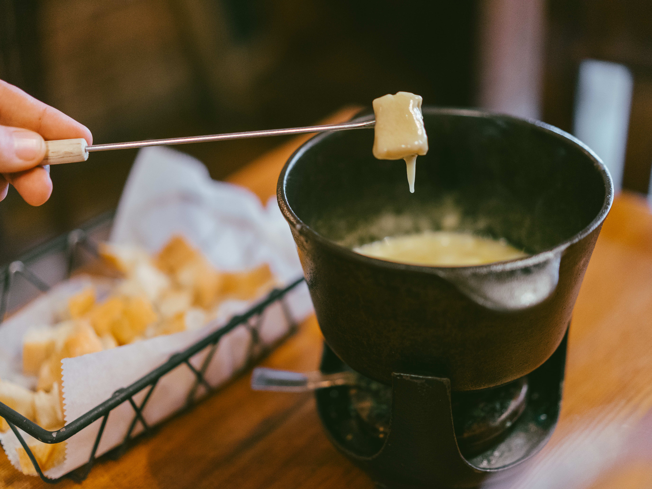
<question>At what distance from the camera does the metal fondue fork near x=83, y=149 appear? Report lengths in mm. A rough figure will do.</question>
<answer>441 mm.</answer>
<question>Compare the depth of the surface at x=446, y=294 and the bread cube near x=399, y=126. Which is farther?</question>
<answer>The bread cube near x=399, y=126.</answer>
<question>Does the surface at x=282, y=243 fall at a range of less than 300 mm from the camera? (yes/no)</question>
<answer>No.</answer>
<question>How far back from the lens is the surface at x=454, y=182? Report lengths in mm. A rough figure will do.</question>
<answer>567 mm.</answer>
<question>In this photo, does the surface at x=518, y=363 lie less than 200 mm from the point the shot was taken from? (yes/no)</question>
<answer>No.</answer>
